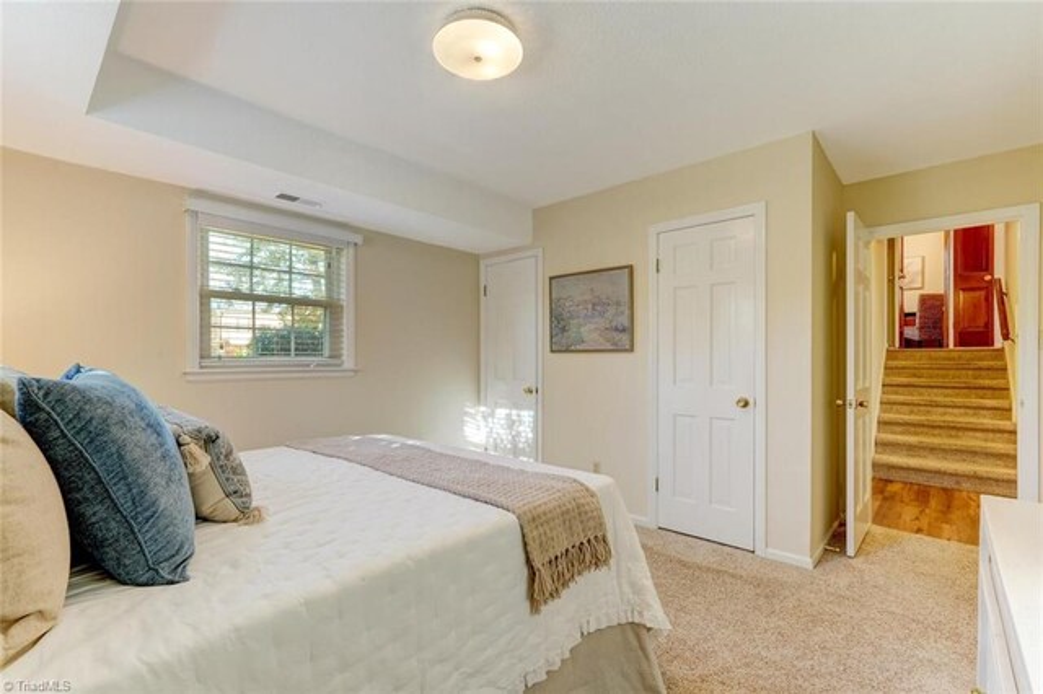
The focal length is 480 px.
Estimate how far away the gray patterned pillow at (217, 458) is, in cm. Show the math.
Endpoints: (160, 408), (262, 519)
True size ≈ 41.0 cm
Size in the image = √((262 − 160)² + (519 − 408)²) = 151 px
Distance = focal length × true size ÷ size in the image = 480 × 41.0 ÷ 151 = 130.3 cm
